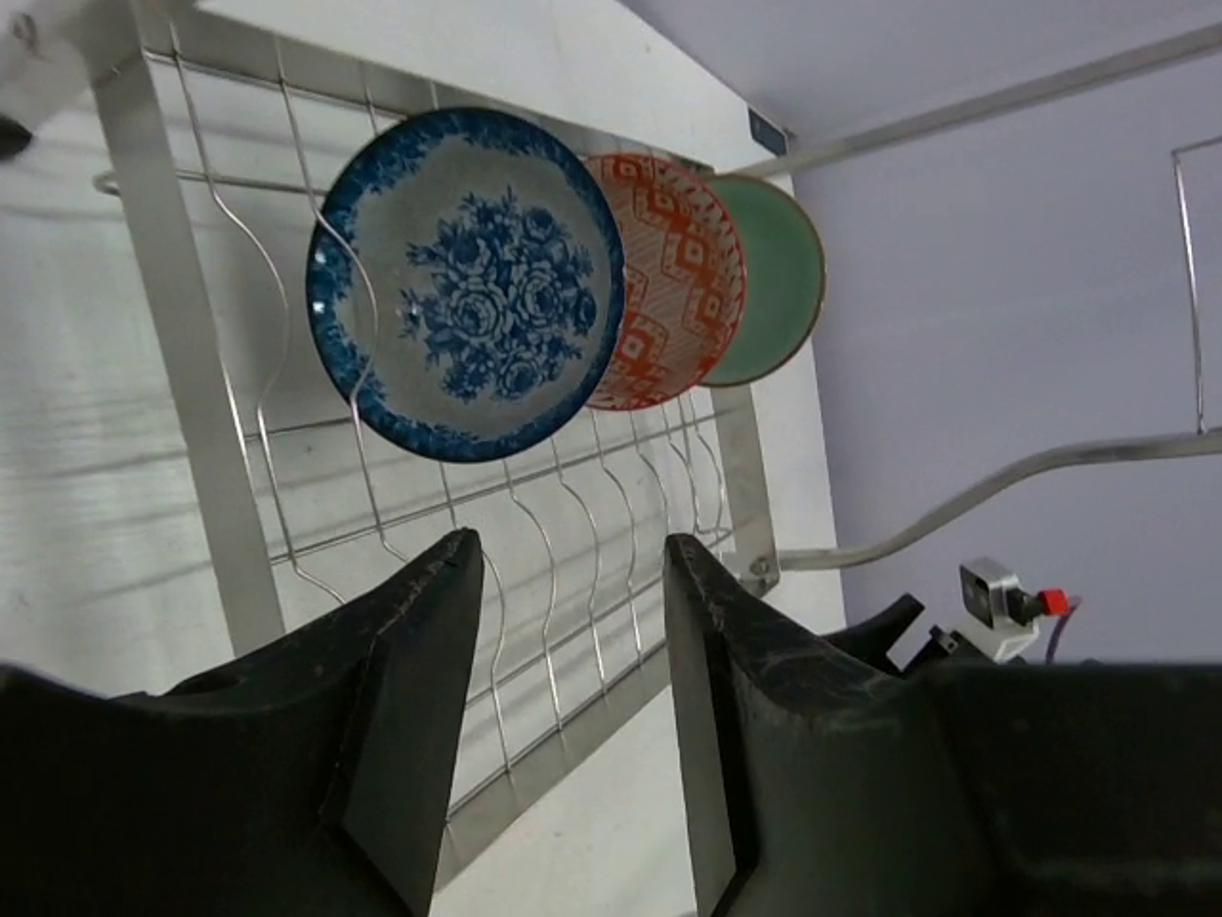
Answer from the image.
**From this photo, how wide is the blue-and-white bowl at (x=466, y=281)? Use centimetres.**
Approximately 11.6 cm.

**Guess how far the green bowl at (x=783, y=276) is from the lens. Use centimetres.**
Approximately 42.2 cm.

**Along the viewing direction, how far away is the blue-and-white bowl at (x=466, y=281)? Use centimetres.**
Approximately 30.3 cm.

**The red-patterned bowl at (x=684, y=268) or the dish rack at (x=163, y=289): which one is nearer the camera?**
The dish rack.

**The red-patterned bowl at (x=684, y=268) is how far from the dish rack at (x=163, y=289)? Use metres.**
Approximately 0.245 m.

